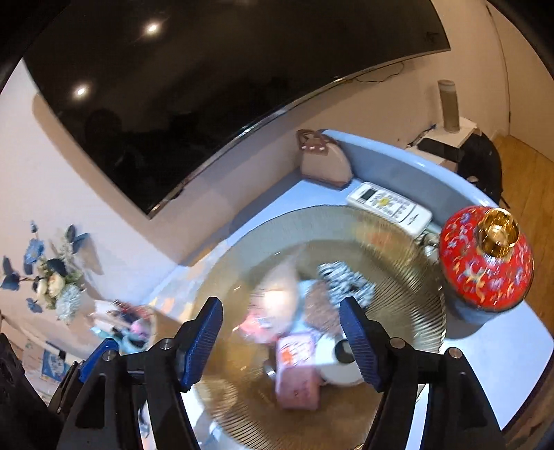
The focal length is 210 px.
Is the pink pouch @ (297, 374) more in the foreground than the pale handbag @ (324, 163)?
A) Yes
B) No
A
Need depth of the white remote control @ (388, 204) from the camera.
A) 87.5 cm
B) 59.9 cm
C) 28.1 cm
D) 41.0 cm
C
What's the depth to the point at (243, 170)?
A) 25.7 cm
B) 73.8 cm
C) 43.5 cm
C
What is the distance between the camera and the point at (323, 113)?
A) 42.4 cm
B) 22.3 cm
A
